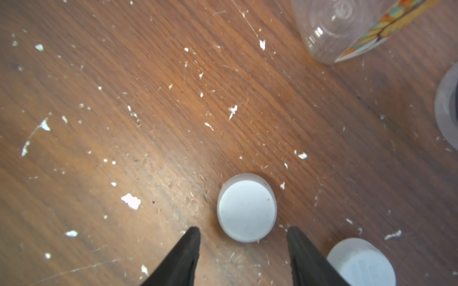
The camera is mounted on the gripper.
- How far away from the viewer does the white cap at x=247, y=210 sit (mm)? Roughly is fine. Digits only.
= 105
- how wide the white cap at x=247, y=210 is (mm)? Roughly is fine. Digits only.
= 40
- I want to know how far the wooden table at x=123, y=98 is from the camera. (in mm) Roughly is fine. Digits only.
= 119
